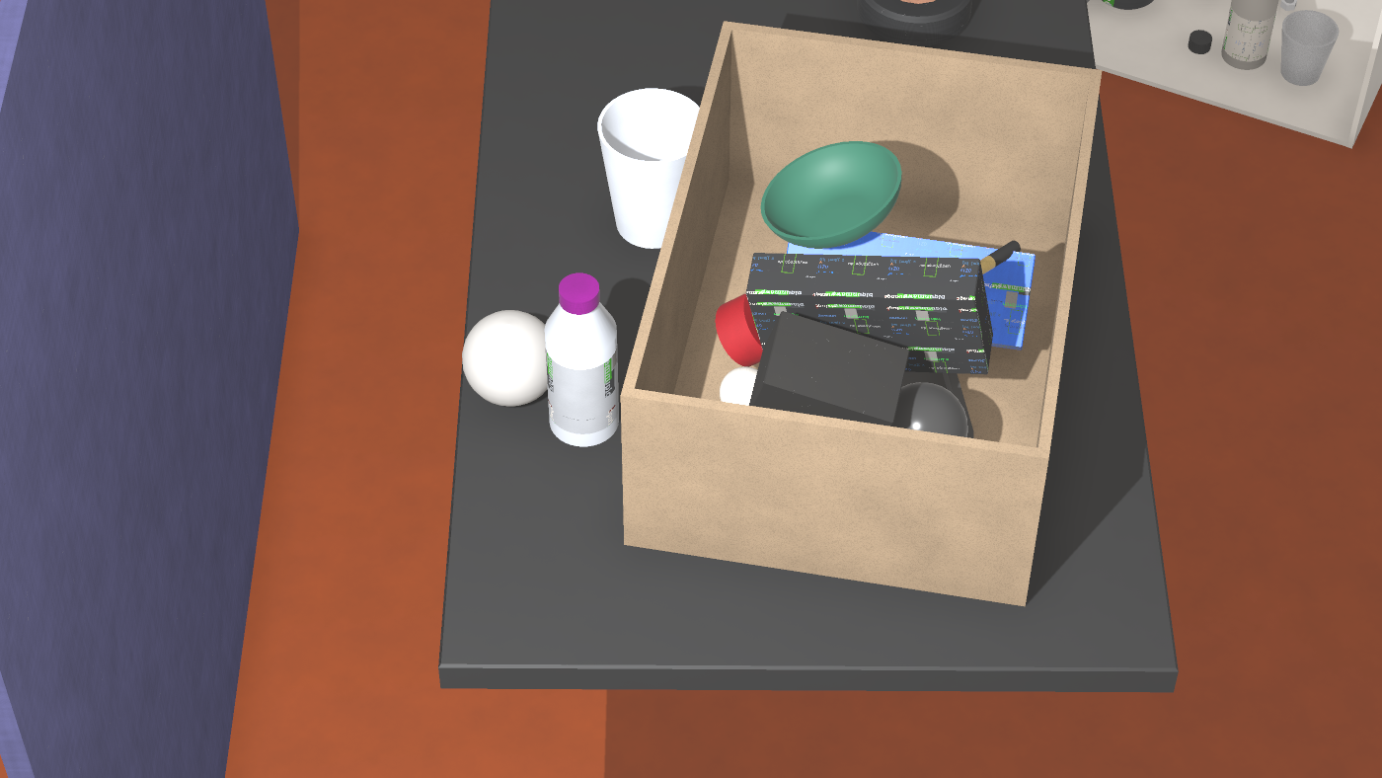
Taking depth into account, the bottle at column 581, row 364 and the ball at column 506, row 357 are 7 cm apart.
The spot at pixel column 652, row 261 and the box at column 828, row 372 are 32 cm apart.
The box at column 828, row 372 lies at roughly 196 cm from the camera.
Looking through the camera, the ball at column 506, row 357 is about 208 cm away.
